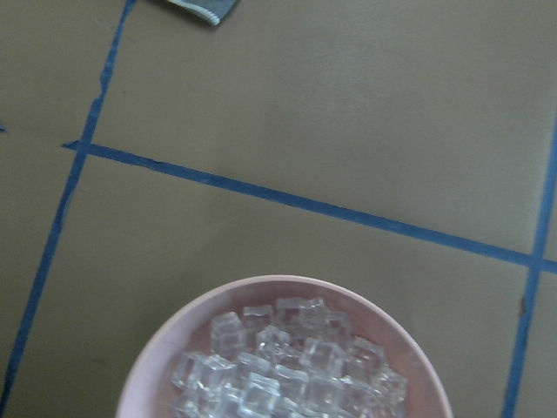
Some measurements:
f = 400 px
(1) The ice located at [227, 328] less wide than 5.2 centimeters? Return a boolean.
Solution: true
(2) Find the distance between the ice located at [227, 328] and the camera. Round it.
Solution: approximately 29 centimeters
